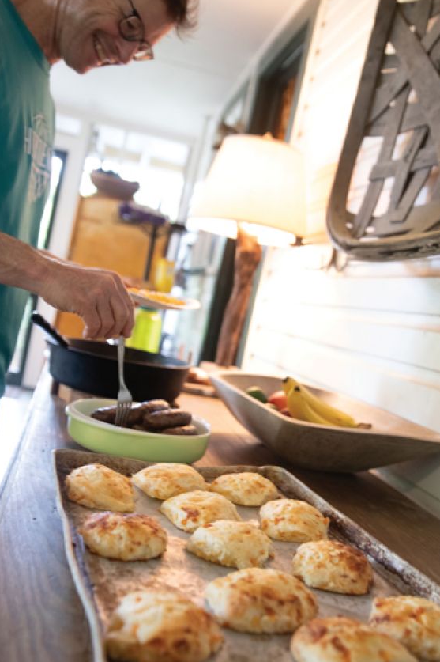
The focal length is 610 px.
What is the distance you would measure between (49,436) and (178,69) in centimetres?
438

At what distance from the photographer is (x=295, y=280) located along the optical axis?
2.83 metres

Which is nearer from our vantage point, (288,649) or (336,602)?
(288,649)

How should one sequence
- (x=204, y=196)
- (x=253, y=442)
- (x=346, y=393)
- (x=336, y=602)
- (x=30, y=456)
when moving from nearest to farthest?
(x=336, y=602) → (x=30, y=456) → (x=253, y=442) → (x=346, y=393) → (x=204, y=196)

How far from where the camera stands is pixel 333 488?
53.7 inches

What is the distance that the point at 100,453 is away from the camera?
108 cm

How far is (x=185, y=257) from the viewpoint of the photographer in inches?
230

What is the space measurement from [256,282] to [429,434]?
7.12 feet

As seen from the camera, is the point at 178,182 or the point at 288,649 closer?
the point at 288,649

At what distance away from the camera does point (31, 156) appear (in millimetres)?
1634

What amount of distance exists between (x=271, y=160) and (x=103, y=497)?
176 centimetres

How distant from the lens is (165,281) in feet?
17.2

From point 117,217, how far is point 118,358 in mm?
6250

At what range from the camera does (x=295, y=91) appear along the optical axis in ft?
11.6

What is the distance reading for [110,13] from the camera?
153cm

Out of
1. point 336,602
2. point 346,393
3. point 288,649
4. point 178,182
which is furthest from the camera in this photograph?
point 178,182

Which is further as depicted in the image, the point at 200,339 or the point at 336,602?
the point at 200,339

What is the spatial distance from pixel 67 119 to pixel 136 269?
1.90 metres

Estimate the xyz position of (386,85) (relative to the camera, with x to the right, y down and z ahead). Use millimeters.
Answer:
(509, -746, 1836)

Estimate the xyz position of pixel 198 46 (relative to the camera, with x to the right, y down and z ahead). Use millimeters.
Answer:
(-153, -2084, 4491)

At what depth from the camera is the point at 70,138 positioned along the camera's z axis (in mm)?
7010

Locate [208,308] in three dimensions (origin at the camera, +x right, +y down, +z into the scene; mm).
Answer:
(-81, -155, 4306)

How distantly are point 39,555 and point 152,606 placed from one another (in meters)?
0.23
